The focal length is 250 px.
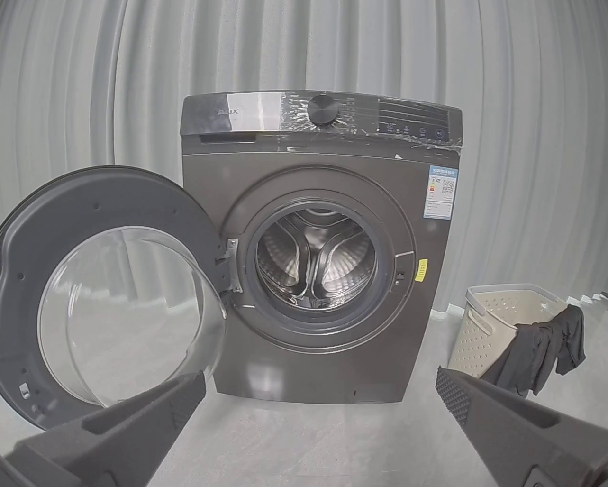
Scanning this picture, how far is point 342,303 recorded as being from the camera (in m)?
0.621

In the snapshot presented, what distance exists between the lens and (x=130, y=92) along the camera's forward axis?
87.5 cm

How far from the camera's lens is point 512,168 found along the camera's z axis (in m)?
0.974

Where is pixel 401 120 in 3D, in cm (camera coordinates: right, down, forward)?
(18.8, -24.2, 43.0)

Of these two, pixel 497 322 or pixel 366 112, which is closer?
pixel 366 112

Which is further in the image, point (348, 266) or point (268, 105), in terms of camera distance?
point (348, 266)

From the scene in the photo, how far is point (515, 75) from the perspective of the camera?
0.773m

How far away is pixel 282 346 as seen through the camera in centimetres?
60.8

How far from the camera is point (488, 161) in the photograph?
957mm

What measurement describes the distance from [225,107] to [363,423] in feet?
2.918

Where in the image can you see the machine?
[325,257]

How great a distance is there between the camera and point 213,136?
467 millimetres

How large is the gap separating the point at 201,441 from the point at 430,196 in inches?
33.72

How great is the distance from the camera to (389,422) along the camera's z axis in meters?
0.613

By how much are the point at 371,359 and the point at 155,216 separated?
1.961ft

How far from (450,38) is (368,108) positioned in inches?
37.56

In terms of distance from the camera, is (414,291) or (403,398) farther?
(403,398)

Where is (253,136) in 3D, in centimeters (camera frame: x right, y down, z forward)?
(-10.1, -21.0, 46.1)
